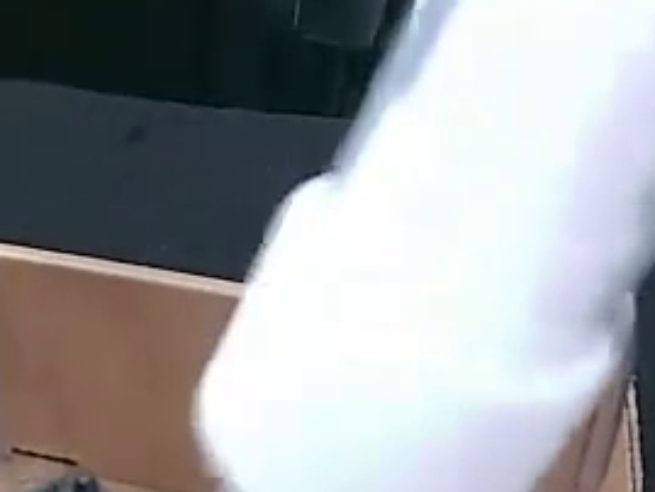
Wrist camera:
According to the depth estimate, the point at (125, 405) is 8.2 in from the camera.
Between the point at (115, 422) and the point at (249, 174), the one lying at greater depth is the point at (249, 174).
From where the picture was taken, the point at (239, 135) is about 13.5 in away.
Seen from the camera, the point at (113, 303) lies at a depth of 7.8 in.
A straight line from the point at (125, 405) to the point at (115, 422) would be 0.2 in long.
